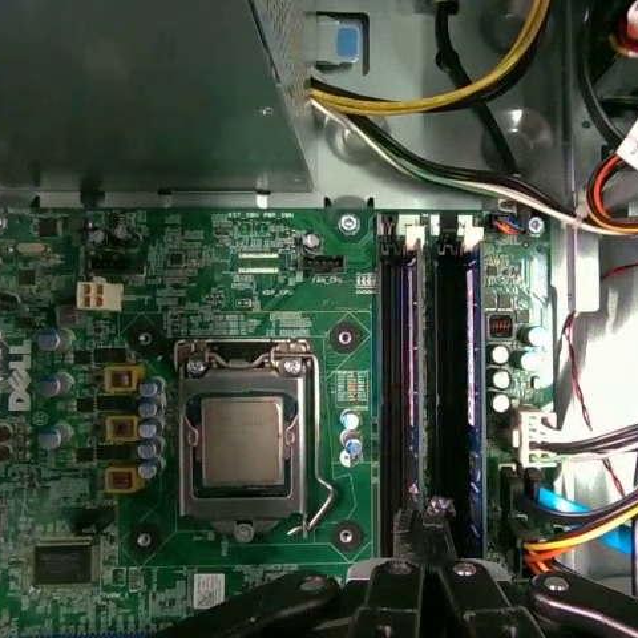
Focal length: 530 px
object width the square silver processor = 3.0 cm.
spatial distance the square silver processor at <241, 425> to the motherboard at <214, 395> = 1.5 cm.
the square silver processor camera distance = 19.3 cm.
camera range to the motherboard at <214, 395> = 19.4 cm.
